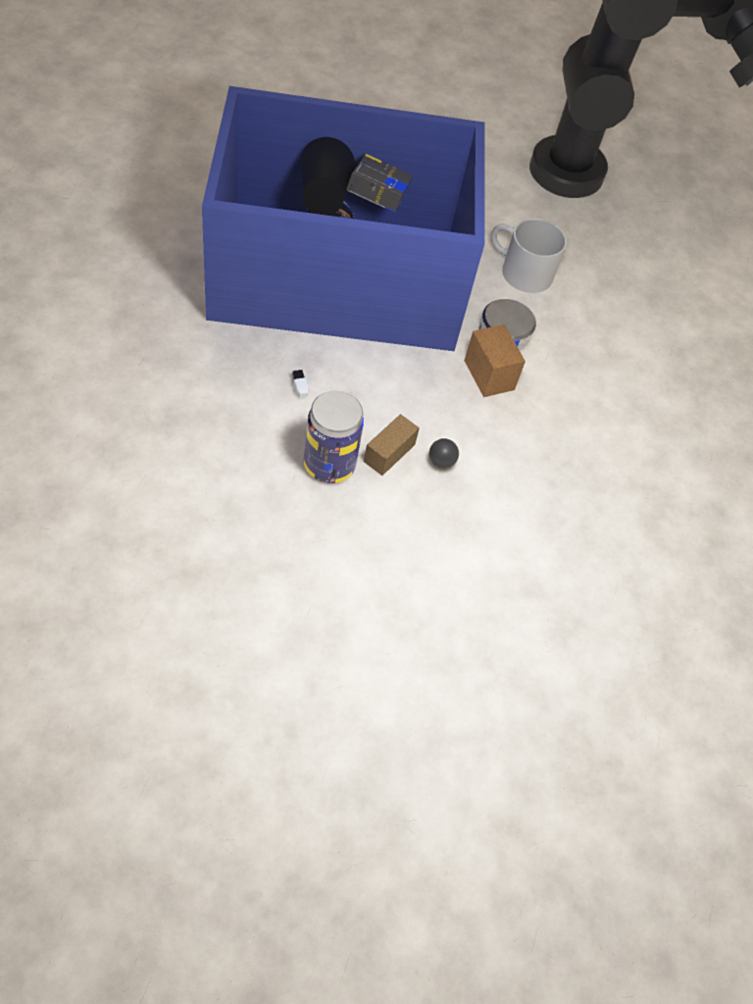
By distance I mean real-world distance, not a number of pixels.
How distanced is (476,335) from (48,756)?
81.0 centimetres

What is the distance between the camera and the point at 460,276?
1.375 meters

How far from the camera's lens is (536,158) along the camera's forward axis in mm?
1726

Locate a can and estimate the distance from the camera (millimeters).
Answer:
(511, 319), 1510 millimeters

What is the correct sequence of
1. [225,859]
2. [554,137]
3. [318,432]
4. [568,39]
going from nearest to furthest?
1. [225,859]
2. [318,432]
3. [554,137]
4. [568,39]

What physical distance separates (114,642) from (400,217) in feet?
2.757

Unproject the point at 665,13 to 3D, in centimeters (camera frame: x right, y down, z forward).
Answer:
(42.7, -72.3, 145.3)

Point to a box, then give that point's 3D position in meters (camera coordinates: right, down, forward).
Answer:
(390, 444), at (0.019, -0.079, 1.345)

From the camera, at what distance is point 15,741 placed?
3.653ft

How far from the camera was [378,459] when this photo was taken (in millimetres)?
1344

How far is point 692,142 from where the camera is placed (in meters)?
1.861

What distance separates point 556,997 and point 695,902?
0.648 ft

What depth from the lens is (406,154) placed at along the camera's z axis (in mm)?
1504

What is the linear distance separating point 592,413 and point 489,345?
0.191 meters

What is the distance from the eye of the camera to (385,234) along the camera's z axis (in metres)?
1.320

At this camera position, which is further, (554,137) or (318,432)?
(554,137)

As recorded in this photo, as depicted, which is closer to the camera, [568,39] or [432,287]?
[432,287]

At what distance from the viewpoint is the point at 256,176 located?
1.556 meters

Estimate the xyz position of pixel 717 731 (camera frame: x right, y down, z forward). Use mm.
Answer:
(424, 286, 1223)
